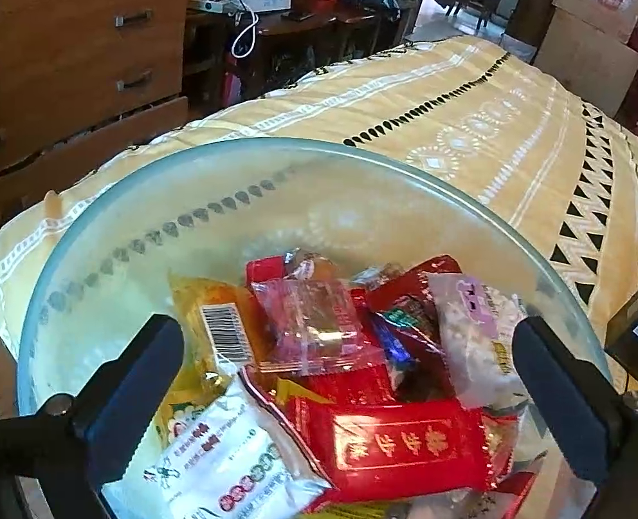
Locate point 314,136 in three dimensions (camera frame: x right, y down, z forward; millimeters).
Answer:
(-8, -161, 506)

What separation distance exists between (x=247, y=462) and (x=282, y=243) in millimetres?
235

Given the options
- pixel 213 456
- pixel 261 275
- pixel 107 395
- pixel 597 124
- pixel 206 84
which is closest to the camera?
pixel 107 395

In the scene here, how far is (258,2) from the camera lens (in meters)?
1.144

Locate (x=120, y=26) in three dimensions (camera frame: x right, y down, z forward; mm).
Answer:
(-507, -547, 762)

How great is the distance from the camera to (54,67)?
27.04 inches

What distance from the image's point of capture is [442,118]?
633mm

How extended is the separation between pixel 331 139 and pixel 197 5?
88.0 centimetres

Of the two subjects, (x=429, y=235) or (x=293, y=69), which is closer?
(x=429, y=235)

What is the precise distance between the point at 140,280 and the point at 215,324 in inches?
4.59

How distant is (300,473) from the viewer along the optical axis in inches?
6.30

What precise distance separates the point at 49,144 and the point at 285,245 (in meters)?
0.826

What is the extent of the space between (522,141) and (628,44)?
118.3 cm

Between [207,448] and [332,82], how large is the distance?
1.935 feet

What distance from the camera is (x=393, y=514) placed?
199 millimetres

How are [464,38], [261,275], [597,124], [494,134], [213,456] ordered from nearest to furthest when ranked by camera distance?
1. [213,456]
2. [261,275]
3. [494,134]
4. [597,124]
5. [464,38]

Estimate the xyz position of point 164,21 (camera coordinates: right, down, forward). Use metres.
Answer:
(-0.427, -0.608, 0.852)

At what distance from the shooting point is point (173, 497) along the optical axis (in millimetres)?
167

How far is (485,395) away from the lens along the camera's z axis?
21.5cm

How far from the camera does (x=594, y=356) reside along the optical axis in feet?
0.727

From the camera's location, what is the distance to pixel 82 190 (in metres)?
0.380

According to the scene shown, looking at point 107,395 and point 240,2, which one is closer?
point 107,395

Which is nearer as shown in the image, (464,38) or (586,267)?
(586,267)
